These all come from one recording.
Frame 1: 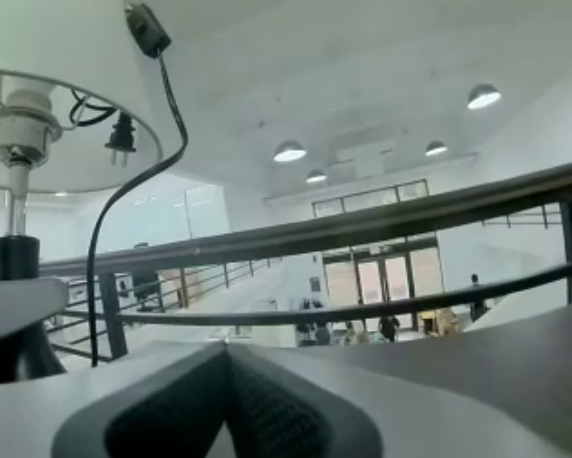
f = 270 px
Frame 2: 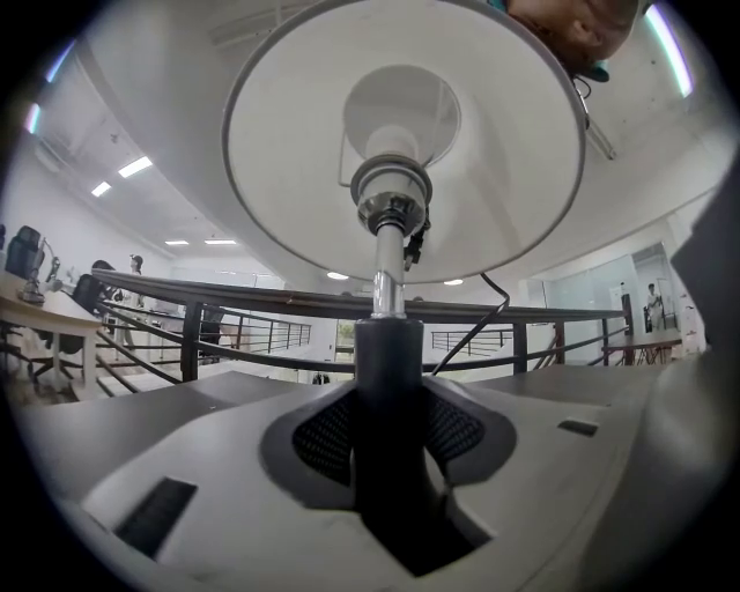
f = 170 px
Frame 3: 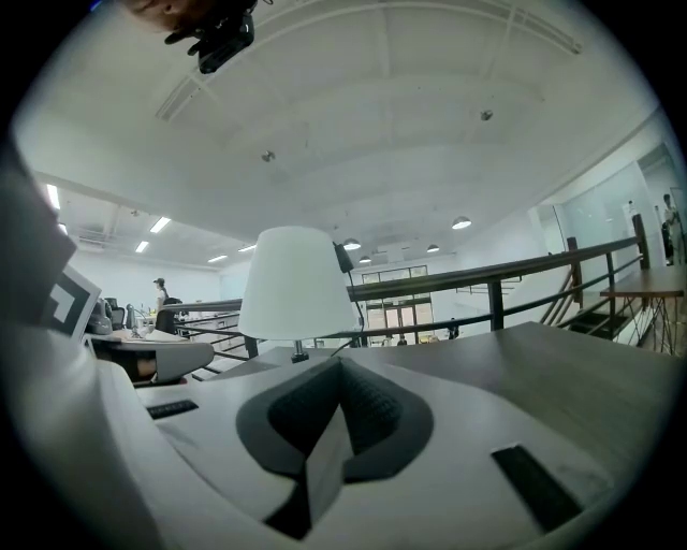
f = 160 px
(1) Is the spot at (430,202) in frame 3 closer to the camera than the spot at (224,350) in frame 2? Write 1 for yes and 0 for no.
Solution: 0
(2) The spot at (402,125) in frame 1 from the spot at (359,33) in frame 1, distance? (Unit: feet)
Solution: 9.8
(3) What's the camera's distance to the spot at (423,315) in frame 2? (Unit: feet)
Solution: 1.9
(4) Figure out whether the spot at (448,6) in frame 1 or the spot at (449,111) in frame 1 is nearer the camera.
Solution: spot at (448,6) in frame 1
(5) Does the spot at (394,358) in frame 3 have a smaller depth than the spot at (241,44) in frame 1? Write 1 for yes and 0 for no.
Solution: 1
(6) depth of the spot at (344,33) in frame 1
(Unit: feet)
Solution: 10.2
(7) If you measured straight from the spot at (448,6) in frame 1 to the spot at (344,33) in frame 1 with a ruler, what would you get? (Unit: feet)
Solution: 4.7
